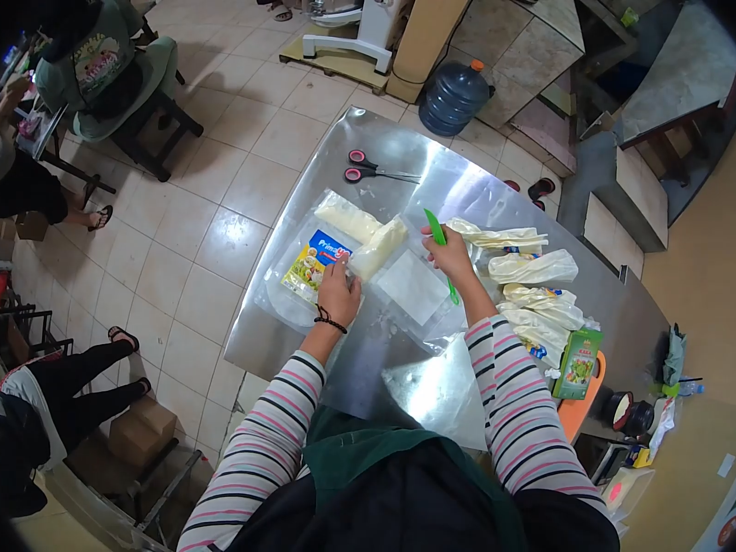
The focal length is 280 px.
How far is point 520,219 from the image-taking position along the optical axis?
566 millimetres

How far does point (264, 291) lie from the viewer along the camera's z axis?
48.4 centimetres

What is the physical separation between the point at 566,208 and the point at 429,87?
1.003 meters

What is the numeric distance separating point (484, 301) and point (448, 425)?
31.5 cm

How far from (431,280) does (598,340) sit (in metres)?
0.509

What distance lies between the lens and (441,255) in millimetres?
439

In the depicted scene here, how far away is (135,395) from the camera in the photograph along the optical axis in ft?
3.275

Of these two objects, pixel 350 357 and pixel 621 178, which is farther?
pixel 621 178

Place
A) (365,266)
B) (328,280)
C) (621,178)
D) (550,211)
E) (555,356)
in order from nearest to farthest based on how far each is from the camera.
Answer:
(328,280)
(365,266)
(555,356)
(621,178)
(550,211)

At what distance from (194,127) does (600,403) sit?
2.011m

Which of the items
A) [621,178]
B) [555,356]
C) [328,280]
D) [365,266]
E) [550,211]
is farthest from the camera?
[550,211]

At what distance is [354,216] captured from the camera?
20.00 inches

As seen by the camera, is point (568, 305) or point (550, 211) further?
point (550, 211)

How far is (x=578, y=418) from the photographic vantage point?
0.559m

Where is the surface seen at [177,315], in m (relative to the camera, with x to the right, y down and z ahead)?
(-0.909, 0.176, 1.112)

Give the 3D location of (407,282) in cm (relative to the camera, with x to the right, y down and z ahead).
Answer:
(7.5, 1.2, 53.1)

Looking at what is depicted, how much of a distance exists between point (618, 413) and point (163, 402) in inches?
77.96

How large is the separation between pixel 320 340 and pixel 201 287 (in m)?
1.022

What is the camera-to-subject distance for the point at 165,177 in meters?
1.089

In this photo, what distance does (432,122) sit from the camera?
124.9cm

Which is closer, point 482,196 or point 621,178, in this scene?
point 482,196

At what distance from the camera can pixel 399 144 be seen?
54.3 cm

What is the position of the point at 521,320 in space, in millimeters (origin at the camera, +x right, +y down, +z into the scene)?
(327, 93, 533)
